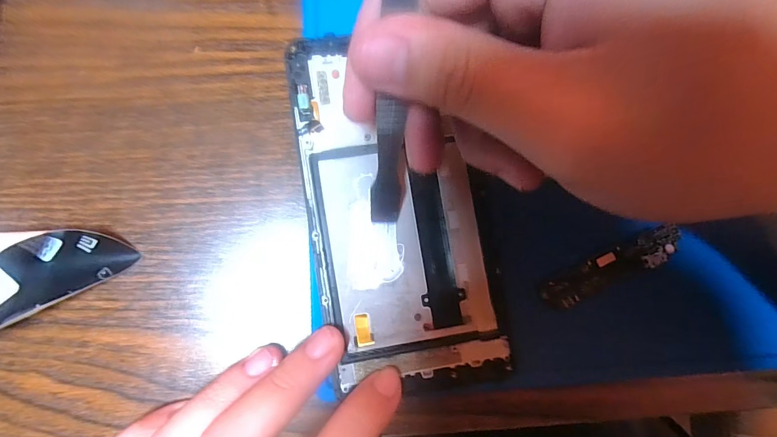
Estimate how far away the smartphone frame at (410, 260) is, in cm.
15.1
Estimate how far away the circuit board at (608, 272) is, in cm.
15.9
